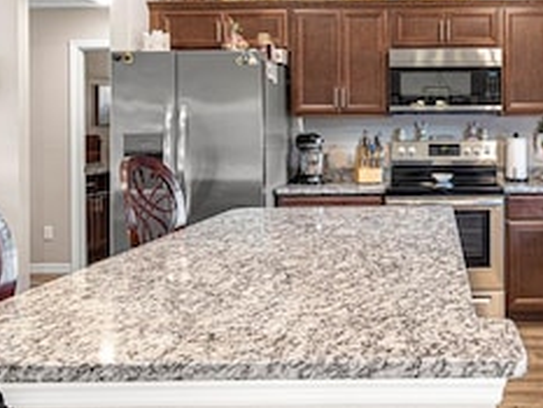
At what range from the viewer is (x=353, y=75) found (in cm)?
489

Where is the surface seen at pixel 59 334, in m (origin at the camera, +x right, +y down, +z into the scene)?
(-0.33, 0.21, 1.29)

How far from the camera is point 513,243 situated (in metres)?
4.44

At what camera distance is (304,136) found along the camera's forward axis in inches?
203

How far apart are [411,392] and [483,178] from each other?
3886mm

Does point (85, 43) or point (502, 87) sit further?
point (85, 43)

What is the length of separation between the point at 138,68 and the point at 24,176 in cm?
188

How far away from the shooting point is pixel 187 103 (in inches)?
175

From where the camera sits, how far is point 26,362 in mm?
1149

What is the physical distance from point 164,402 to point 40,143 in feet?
20.4

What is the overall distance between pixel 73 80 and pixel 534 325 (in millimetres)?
4768

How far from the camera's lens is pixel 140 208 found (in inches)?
115

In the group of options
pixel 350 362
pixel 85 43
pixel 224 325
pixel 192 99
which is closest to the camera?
pixel 350 362

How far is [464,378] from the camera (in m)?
1.02

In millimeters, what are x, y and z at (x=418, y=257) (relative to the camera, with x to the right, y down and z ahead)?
(385, 139, 1793)

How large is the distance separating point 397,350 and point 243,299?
1.55 feet

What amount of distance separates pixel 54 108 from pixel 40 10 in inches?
36.3

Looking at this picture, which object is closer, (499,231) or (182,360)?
(182,360)

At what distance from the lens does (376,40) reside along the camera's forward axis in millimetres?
4813

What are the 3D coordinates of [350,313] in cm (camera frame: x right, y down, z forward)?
(15, 20, 129)

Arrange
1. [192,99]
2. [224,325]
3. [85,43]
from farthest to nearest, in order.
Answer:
[85,43], [192,99], [224,325]

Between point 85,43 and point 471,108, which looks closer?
point 471,108

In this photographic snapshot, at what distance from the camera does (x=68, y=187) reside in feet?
22.9
